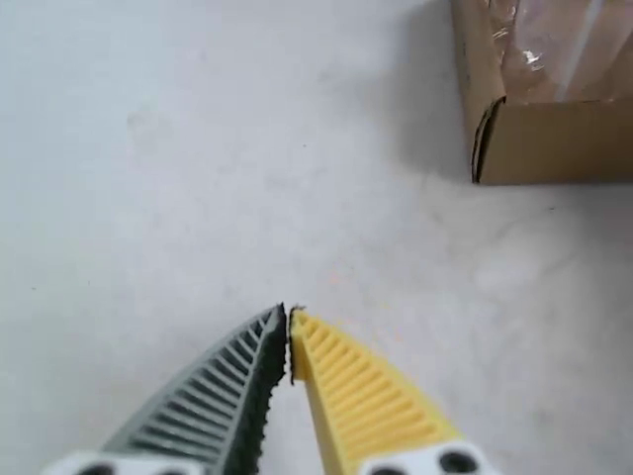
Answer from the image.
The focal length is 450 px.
estimated depth of the surface at (x=559, y=448) (centimetres) = 15.4
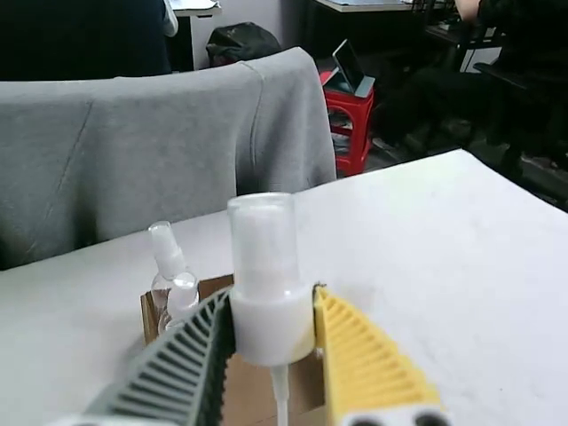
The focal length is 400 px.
estimated depth of the surface at (x=542, y=205) (centimetres) = 62.2
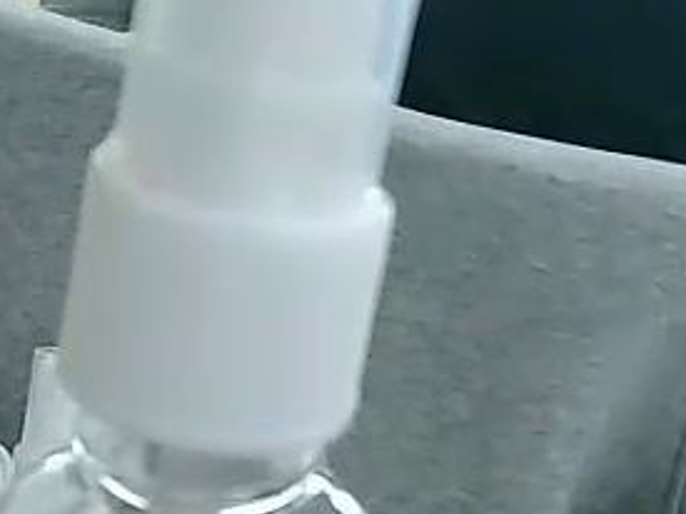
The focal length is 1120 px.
estimated depth of the surface at (x=475, y=258) (centimetres) = 45.0
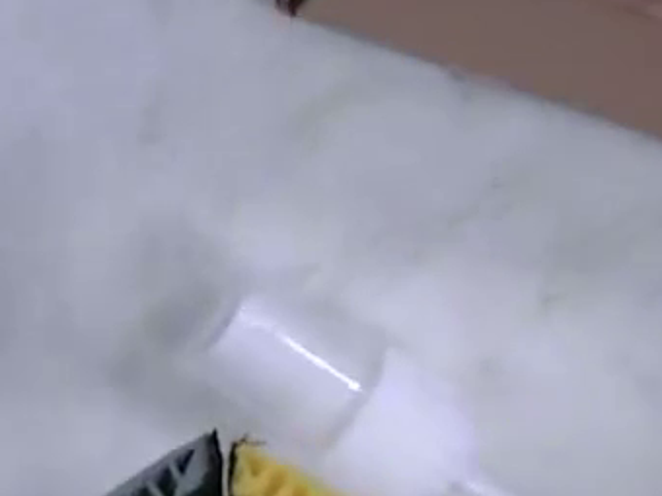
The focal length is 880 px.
estimated depth of the surface at (x=514, y=327) (centimetres) = 15.8
